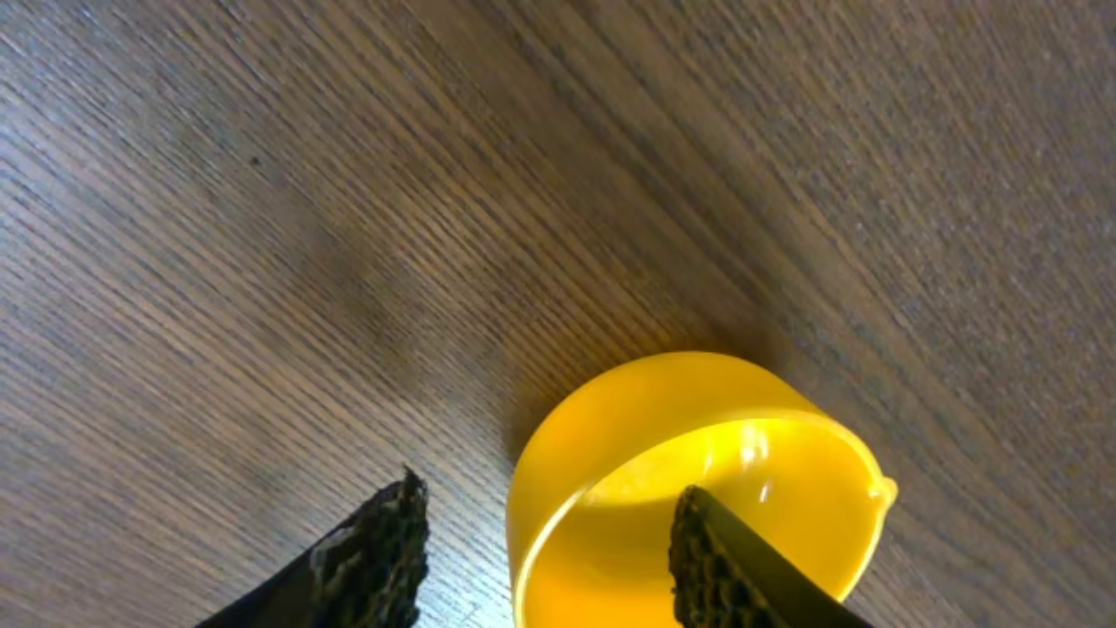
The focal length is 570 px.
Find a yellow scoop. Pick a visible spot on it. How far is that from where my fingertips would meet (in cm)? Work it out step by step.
Where the fingertips would meet: pixel (554, 515), depth ≈ 9.5 cm
Yellow scoop: pixel (687, 419), depth ≈ 8.1 cm
Ahead = object depth − fingertip depth = 8.1 − 9.5 = -1.4 cm
Right of the fingertips ≈ 1.9 cm
Down from the fingertips ≈ -1.9 cm
Distance = √(ahead² + right² + down²) = √((-1.4)² + 1.9² + (-1.9)²) = 3.0 cm
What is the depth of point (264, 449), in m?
0.109
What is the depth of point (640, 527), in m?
0.122
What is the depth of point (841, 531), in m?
0.101
